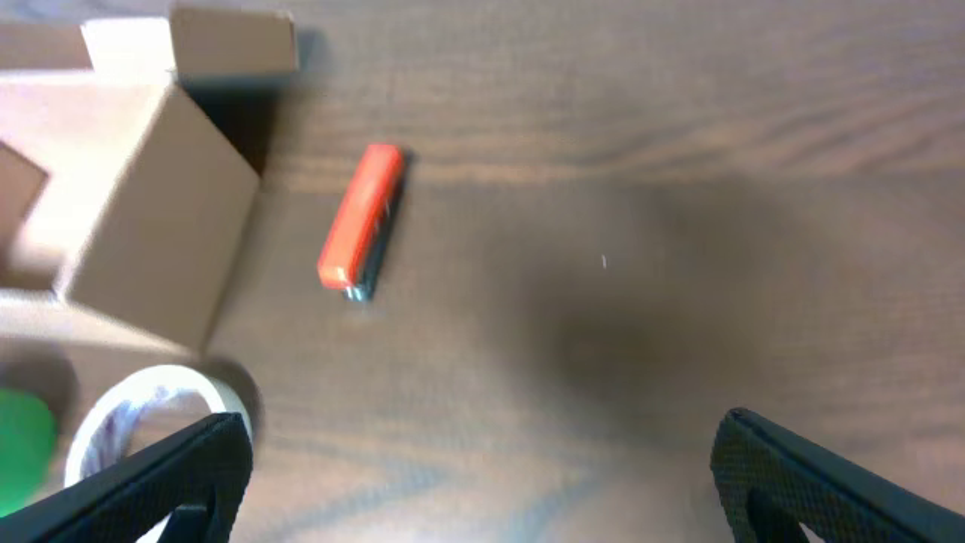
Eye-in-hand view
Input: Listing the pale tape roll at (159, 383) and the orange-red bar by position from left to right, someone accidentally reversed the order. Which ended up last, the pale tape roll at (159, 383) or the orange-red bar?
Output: the pale tape roll
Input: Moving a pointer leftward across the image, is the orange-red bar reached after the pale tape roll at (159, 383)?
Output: no
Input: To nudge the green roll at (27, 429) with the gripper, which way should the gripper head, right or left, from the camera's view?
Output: left
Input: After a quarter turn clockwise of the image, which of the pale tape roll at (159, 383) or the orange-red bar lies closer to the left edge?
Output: the pale tape roll
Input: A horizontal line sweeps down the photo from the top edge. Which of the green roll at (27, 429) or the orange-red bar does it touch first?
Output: the orange-red bar
